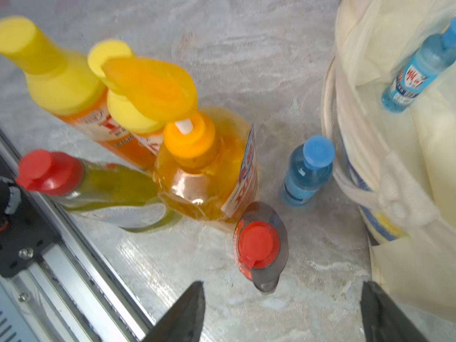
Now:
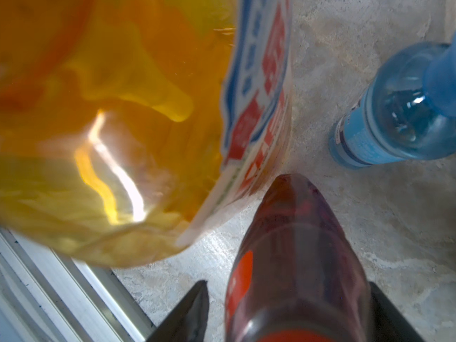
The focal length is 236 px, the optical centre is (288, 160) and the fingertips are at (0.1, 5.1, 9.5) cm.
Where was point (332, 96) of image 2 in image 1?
[282, 165]
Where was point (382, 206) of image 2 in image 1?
[316, 229]
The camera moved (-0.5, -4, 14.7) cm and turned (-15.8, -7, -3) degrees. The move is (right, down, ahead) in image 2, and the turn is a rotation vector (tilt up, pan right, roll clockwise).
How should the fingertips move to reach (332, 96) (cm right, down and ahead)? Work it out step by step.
Same point in image 1: (282, 165)
Lens distortion: small, but non-square pixels can throw off triangulation
Depth ≈ 23.6 cm
Right of the camera ≈ 4.4 cm
Down from the camera ≈ -6.0 cm
From the fingertips = (right, down, depth) - fingertips = (4.4, -6.0, 23.6) - (0.1, 5.1, 9.5) = (4.3, -11.1, 14.1) cm
Between the fingers? no
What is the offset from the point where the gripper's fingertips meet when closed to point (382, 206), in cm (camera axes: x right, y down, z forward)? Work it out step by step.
Same point in image 1: (316, 229)
Lens distortion: small, but non-square pixels can throw off triangulation
Depth ≈ 22.8 cm
Right of the camera ≈ 9.2 cm
Down from the camera ≈ 4.1 cm
From the fingertips = (right, down, depth) - fingertips = (9.2, 4.1, 22.8) - (0.1, 5.1, 9.5) = (9.1, -1.0, 13.3) cm
Between the fingers? no
